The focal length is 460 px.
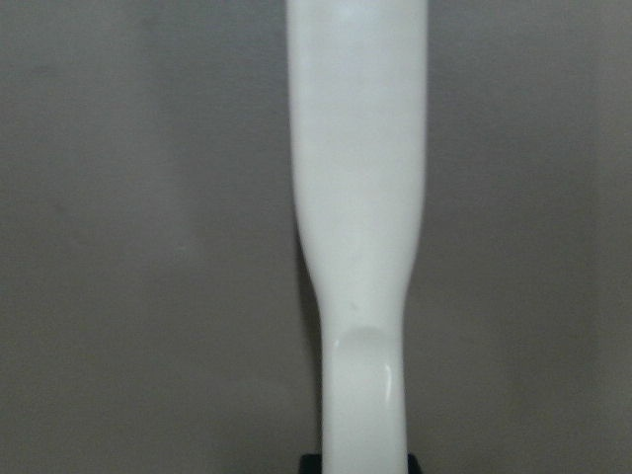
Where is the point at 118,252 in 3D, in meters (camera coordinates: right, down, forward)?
(-0.084, 0.007, 0.195)

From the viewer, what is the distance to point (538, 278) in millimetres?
192

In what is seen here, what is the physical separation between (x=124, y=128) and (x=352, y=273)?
0.384 ft

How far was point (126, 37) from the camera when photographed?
0.607 ft

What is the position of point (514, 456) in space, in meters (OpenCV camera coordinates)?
(0.087, 0.097, 0.200)

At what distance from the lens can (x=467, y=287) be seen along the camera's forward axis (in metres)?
0.193

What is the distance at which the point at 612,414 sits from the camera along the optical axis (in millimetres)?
197

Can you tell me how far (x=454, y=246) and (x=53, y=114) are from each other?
17.6 centimetres

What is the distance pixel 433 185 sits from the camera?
189mm

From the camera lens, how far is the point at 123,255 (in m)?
0.195

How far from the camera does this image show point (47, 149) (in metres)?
0.191

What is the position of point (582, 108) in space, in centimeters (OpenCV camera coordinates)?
(10.7, -5.2, 18.4)

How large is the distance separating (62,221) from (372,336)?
0.141 m

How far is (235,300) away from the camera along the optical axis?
0.196 metres

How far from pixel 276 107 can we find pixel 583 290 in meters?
0.149

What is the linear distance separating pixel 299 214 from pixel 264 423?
10.4cm

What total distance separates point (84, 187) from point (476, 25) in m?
0.174

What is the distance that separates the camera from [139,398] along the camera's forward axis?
201 millimetres

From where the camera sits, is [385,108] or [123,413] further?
[123,413]

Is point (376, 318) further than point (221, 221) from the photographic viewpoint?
No
